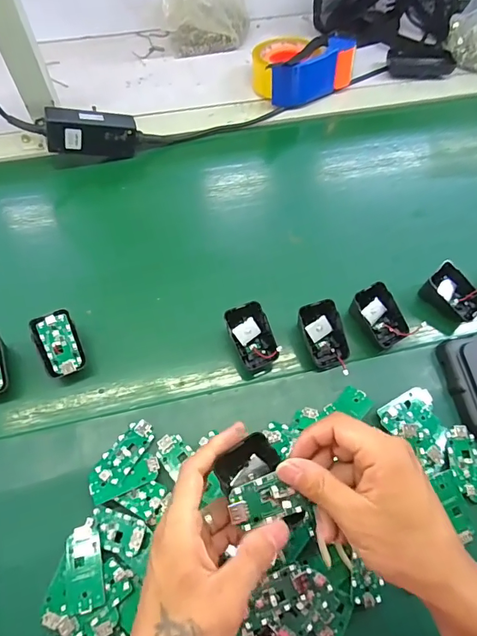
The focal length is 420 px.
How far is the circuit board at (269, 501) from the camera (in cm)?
28.7
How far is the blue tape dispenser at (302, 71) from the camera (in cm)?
66.4
